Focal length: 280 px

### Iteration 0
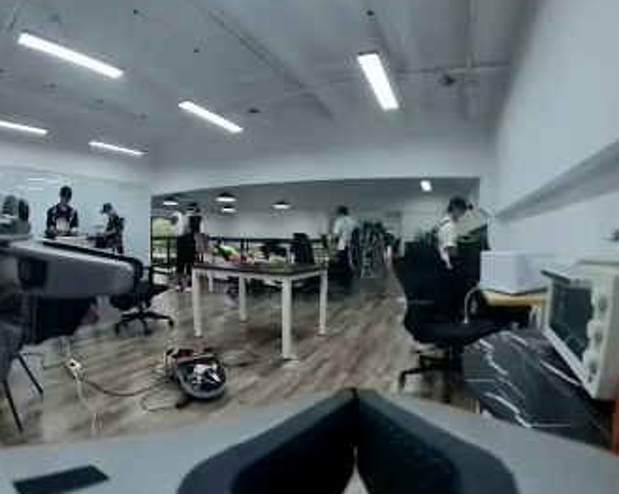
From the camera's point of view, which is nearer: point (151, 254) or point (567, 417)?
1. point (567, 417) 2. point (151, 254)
1.
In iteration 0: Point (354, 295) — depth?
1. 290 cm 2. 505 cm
2.
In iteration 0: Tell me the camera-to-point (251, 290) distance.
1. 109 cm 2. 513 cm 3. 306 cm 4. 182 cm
2.

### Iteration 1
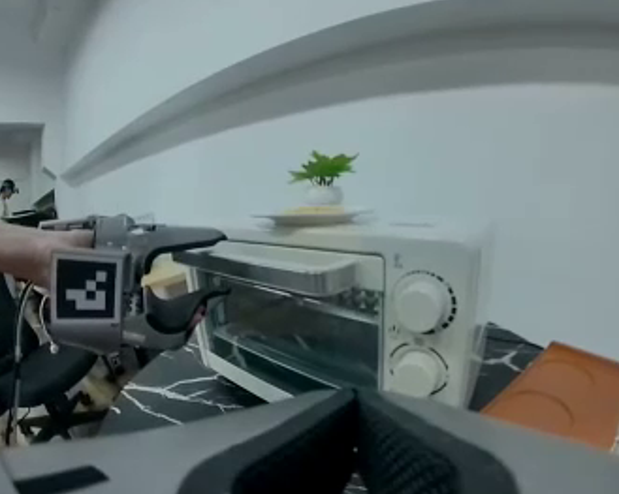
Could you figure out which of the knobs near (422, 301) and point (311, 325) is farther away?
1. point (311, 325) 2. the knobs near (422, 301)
1.
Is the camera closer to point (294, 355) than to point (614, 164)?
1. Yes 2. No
1.
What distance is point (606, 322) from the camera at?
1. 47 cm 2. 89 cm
1.
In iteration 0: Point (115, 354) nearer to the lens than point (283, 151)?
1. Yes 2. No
1.
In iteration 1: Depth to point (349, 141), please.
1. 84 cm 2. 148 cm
1.
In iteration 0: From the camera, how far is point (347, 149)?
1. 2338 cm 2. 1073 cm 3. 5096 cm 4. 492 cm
4.
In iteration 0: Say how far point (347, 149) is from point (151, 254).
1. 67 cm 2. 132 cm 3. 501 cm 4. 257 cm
3.
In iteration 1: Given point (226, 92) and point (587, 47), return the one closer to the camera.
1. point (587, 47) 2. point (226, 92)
1.
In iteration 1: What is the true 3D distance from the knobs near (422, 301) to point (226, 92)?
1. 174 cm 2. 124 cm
2.
